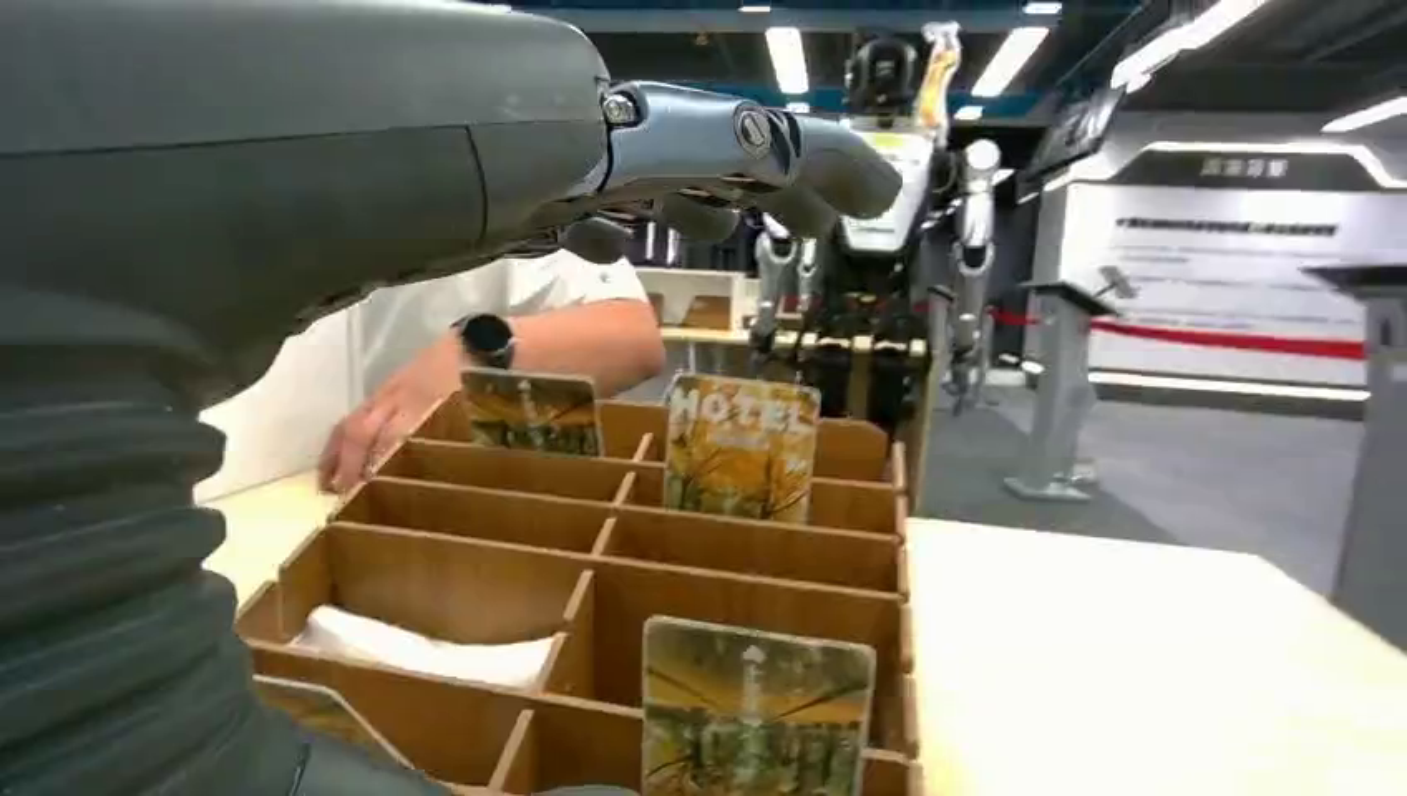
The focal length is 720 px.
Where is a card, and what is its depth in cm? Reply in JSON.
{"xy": [530, 410], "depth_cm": 26.9}
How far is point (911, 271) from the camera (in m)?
2.200
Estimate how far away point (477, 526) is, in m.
0.261
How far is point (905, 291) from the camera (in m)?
2.254
